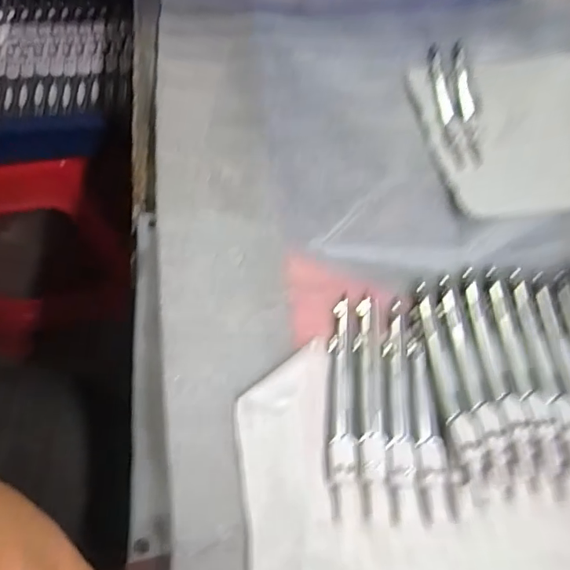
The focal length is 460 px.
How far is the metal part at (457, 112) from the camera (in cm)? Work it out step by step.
Opposite edges: (436, 45), (462, 167)
Real size ~ 10.1 cm
Size in pixels = sqrt((462 - 436)**2 + (167 - 45)**2) = 125 px
Depth = focal length * real size / size in pixels = 460 * 10.1 / 125 = 37.2 cm
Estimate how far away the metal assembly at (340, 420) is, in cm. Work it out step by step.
Opposite edges: (342, 298), (340, 517)
Real size ~ 12.7 cm
Size in pixels = sqrt((342 - 340)**2 + (517 - 298)**2) = 219 px
Depth = focal length * real size / size in pixels = 460 * 12.7 / 219 = 26.7 cm
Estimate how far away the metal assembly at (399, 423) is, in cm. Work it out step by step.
Opposite edges: (391, 304), (402, 517)
Real size ~ 12.6 cm
Size in pixels = sqrt((402 - 391)**2 + (517 - 304)**2) = 213 px
Depth = focal length * real size / size in pixels = 460 * 12.6 / 213 = 27.2 cm
